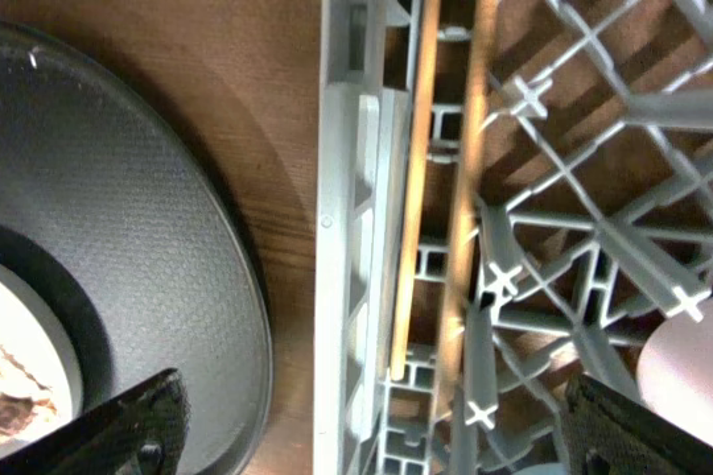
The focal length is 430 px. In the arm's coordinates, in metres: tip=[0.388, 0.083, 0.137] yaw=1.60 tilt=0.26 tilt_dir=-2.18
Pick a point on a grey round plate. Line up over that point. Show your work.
Grey round plate: at (87, 205)
Spot straight below the gripper: (427, 239)
Offset right in the picture ≈ -0.218 m
Offset up in the picture ≈ 0.004 m
Picture right, in the arm's axes = (cos(yaw), sin(yaw)) = (cos(1.60), sin(1.60)) = (-0.029, 1.000)
Picture up, in the arm's axes = (-sin(yaw), cos(yaw)) = (-1.000, -0.029)
Move = offset right · picture right + offset up · picture up = -0.218 · (-0.029, 1.000) + 0.004 · (-1.000, -0.029) = (0.002, -0.218) m
Target = tip + move = (0.388, 0.083) + (0.002, -0.218) = (0.390, -0.135) m
Length of the move = √(0.002² + (-0.218)²) = 0.218 m
Lined up before moving (within 0.02 m)? 0.218 ≥ 0.02, so no
